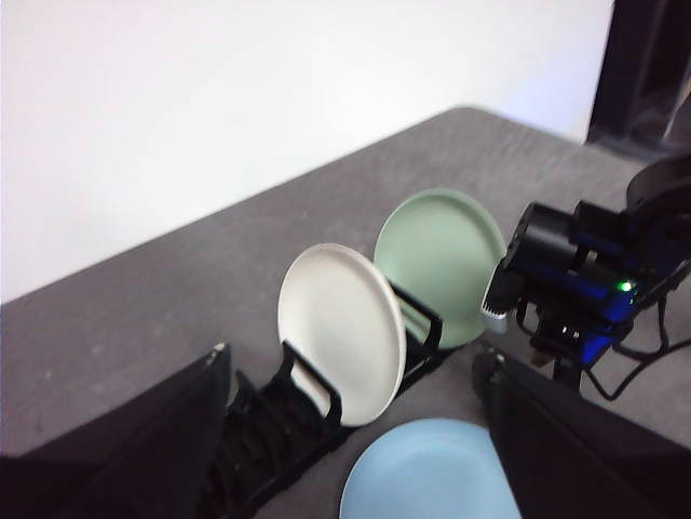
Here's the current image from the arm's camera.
**Determine the distance from the rack near x=270, y=421 to pixel x=549, y=190. Give it in inches.**
Around 25.4 inches.

**Determine the distance from pixel x=224, y=35 to pixel x=487, y=78. Give it in inches.**
Around 27.7 inches.

**Determine the distance from the blue plate near x=433, y=477 to pixel x=341, y=466. Give it in inches.**
Around 3.9 inches.

**Determine the distance from pixel x=590, y=16 to pixel x=213, y=395. Give it in inches.**
Around 63.0 inches.

**Judging by depth only, is pixel x=341, y=466 nearer to the viewer than pixel x=213, y=395?**
no

**Give me the range from the camera to pixel x=178, y=91. Give it in inches.**
Looks like 30.8 inches.

